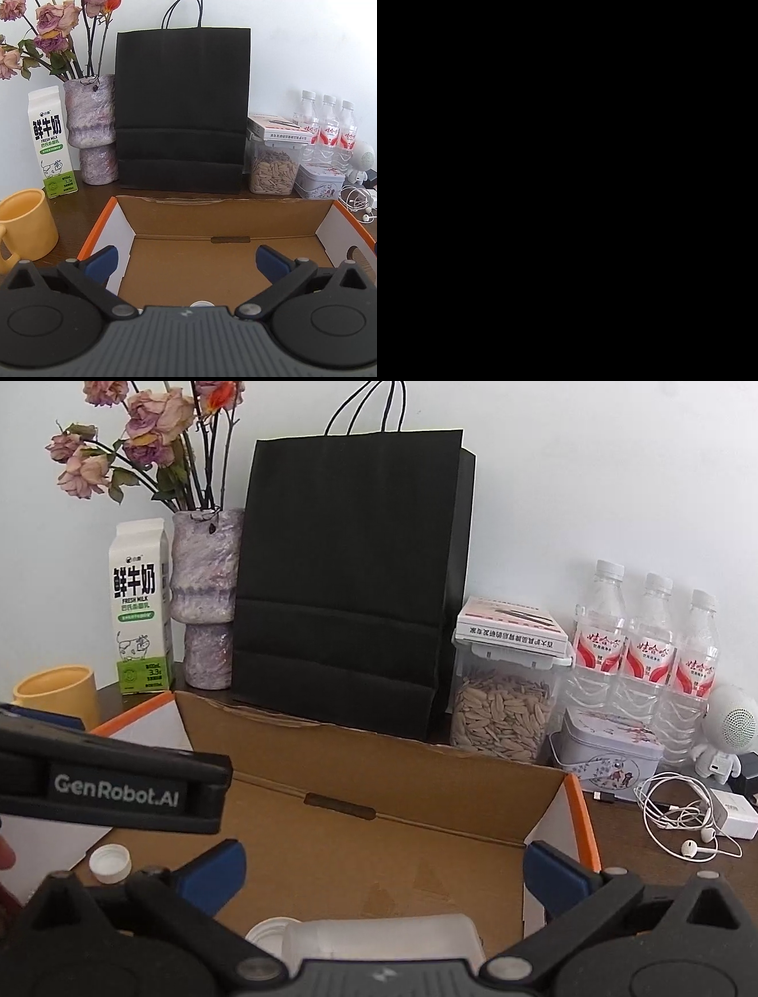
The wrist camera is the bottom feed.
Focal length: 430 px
distance the white bottle cap near (110, 862) to the spot at pixel (262, 705):
306 mm
the white bottle cap near (110, 862)-the spot at pixel (532, 600) closer to camera:
The white bottle cap near (110, 862)
the spot at pixel (615, 725) distance from viewpoint:
389 mm
the spot at pixel (600, 630) vs the spot at pixel (718, 811) nearer camera:
The spot at pixel (718, 811)
far object the spot at pixel (573, 721) vs the spot at pixel (262, 705):
The spot at pixel (262, 705)
distance from the spot at pixel (532, 600) to the spot at pixel (615, 725):
176 mm
the spot at pixel (615, 661) range from camera:
418 mm
